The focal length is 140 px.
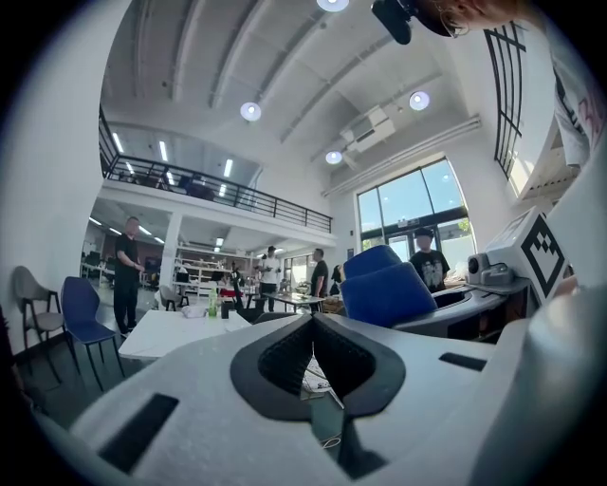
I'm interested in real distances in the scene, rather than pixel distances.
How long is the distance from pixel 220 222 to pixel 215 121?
3.501 m

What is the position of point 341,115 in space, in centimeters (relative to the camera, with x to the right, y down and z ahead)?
(112.1, -418.9, 374.1)

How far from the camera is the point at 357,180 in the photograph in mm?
4966

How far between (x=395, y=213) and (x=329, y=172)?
3.700 metres

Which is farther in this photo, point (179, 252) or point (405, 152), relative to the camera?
point (405, 152)

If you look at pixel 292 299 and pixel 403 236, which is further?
pixel 403 236

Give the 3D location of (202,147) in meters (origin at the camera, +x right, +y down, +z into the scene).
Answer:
(-3.940, -3.567, 4.085)

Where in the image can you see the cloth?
(384, 286)

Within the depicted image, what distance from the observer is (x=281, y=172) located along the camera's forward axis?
4957 mm

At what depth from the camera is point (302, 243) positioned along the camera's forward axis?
531.4cm

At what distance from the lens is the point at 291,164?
5.194 meters

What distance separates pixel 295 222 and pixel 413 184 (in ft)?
13.505

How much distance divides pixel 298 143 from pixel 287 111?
1.303 metres

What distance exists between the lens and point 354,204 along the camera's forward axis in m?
5.290

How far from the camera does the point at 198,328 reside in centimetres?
62.4

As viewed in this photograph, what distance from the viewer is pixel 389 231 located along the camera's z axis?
4239mm

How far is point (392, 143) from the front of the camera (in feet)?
12.791

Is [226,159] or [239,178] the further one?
[239,178]
